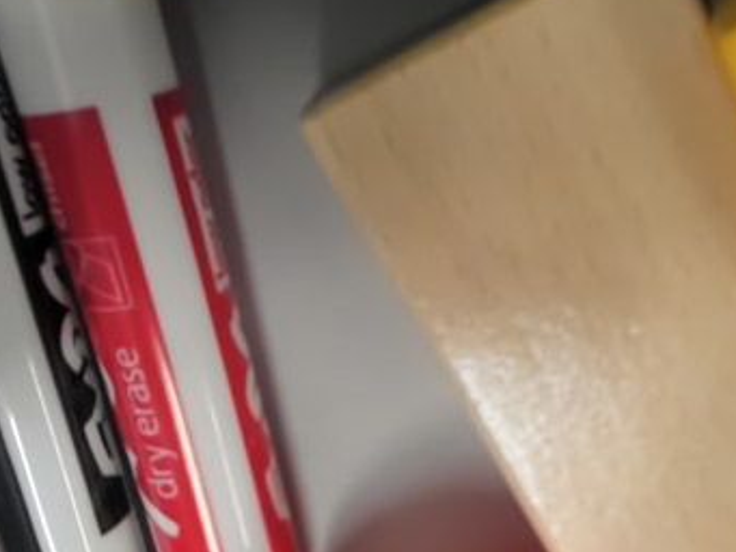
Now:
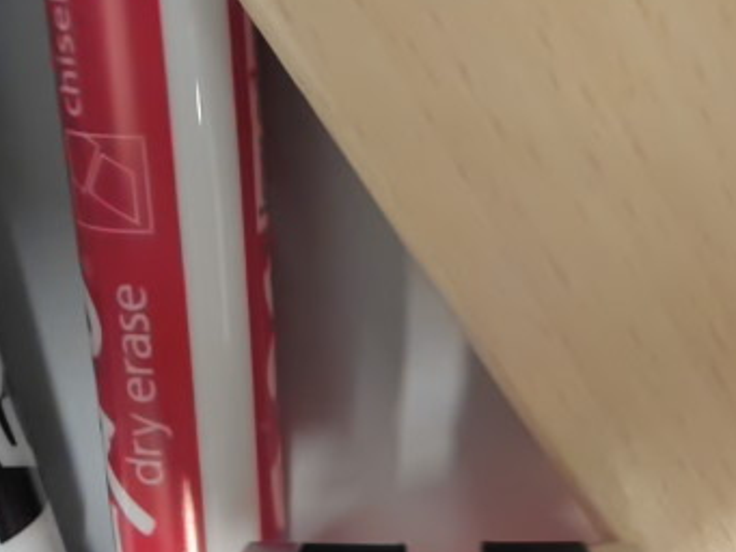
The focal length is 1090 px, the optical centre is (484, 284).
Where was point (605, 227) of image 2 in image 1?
[565, 322]
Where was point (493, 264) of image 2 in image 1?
[481, 344]
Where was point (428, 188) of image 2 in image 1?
[436, 287]
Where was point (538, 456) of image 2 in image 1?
[508, 486]
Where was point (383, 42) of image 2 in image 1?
[409, 182]
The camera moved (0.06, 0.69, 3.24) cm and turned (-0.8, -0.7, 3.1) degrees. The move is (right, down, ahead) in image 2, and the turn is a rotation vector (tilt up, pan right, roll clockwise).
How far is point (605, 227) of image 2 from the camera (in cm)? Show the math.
In image 1: (565, 322)
Lens distortion: small
Without the rotation = (565, 322) rotated by (0.8, 0.7, -3.1) degrees = (580, 302)
Disparity in y = 302 − 227 = 75 px
Pixels from centre = 302 − 284 = 18 px
Depth = (focal length × move down − pixels from centre × move ahead) / disparity = (1090 × 0.69 − 18 × 3.24) / 75 = (752.1 − 58.32) / 75 = 693.78 / 75 = 9.3 cm
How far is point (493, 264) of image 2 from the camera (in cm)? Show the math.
In image 1: (481, 344)
Lens distortion: small
Without the rotation = (481, 344) rotated by (0.8, 0.7, -3.1) degrees = (497, 328)
Disparity in y = 328 − 264 = 64 px
Pixels from centre = 328 − 284 = 44 px
Depth = (focal length × move down − pixels from centre × move ahead) / disparity = (1090 × 0.69 − 44 × 3.24) / 64 = (752.1 − 142.56) / 64 = 609.54 / 64 = 9.5 cm
